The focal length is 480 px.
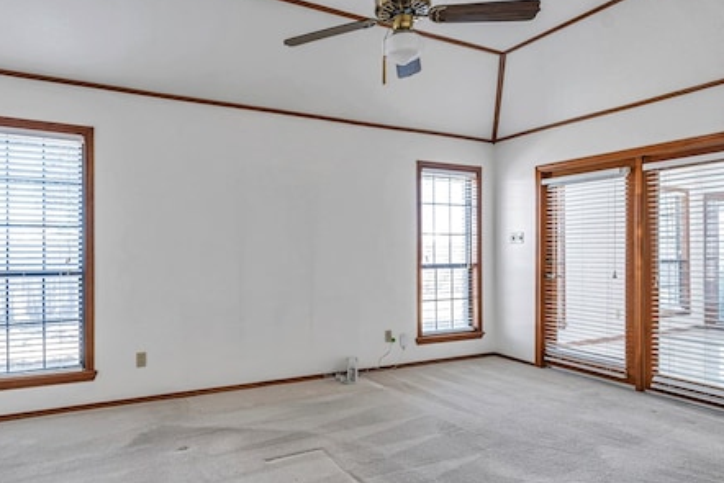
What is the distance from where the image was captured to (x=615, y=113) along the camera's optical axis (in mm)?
4661

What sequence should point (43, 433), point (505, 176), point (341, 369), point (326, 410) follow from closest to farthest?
1. point (43, 433)
2. point (326, 410)
3. point (341, 369)
4. point (505, 176)

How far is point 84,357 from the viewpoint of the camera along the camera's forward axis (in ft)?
11.6

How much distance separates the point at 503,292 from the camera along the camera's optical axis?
19.0ft

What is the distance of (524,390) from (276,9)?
3.83 m

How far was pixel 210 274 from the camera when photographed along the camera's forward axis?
13.4 feet

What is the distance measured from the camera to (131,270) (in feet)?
12.2

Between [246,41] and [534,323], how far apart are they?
13.3ft

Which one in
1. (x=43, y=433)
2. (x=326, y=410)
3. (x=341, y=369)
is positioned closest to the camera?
(x=43, y=433)

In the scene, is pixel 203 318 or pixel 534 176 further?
pixel 534 176

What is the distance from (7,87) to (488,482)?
416 centimetres

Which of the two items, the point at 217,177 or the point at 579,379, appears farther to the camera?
the point at 579,379

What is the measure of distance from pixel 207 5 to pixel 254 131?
3.88ft

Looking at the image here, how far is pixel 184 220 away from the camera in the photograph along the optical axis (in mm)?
3949

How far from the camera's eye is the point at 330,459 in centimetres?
291

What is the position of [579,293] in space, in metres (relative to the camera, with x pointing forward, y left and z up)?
(5.10, -2.14, -0.53)

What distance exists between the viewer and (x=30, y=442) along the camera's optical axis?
114 inches

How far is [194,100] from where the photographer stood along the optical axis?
3993mm

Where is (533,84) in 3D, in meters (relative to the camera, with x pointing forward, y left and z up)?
(4.96, -1.64, 1.54)

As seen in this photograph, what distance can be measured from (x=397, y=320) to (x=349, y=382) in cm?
94

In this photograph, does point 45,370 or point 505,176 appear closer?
point 45,370

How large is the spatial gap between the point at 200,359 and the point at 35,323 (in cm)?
132

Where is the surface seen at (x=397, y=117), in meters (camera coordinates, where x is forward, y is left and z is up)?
(5.01, -0.33, 1.27)
